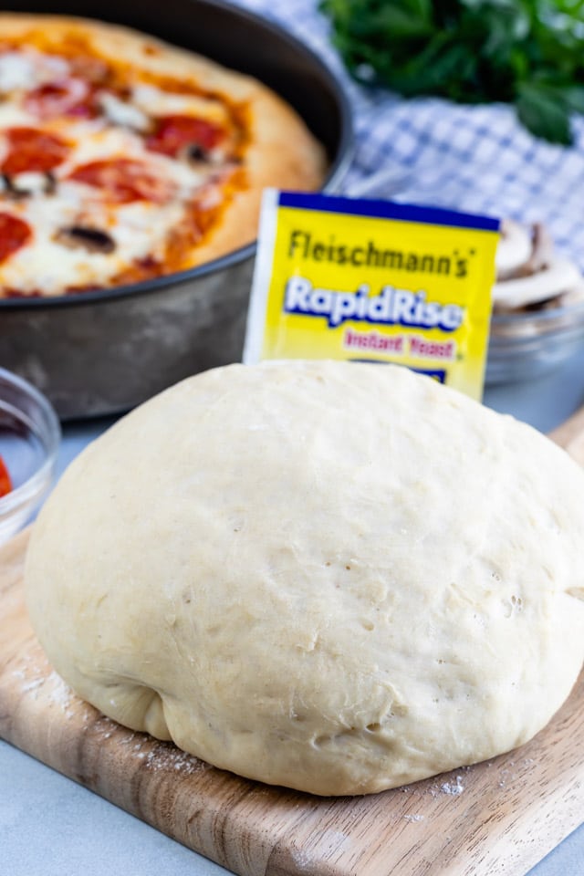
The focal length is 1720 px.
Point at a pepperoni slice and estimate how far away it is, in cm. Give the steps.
Position in the image: (123, 181)
Edges: (74, 170), (173, 192)
Size in the image = √((173 − 74)² + (192 − 170)²) = 101 px
Actual size ≈ 3.9 cm
Depth = focal length × actual size / size in the image = 1720 × 3.9 / 101 = 66.4 cm
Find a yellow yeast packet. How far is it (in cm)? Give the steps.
Position in the image: (373, 286)
Edges: (256, 265), (490, 304)
Size in the image = √((490 − 256)² + (304 − 265)²) = 237 px
Actual size ≈ 7.6 cm
Depth = focal length × actual size / size in the image = 1720 × 7.6 / 237 = 55.2 cm
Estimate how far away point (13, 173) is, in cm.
65.7
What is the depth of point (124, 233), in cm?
63.5
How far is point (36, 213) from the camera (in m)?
0.637
